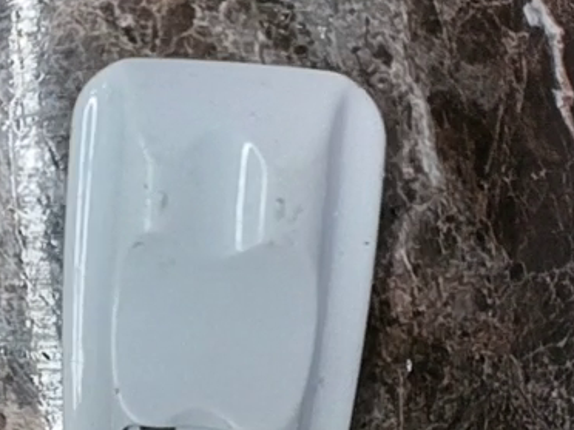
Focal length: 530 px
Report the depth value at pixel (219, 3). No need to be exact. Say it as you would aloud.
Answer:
nine centimetres
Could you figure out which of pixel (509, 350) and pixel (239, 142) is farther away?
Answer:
pixel (509, 350)
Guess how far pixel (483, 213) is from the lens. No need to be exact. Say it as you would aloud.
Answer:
ten centimetres
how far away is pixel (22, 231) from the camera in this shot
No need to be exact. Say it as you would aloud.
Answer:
nine centimetres
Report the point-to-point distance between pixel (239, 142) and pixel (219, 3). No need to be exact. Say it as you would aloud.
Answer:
three centimetres
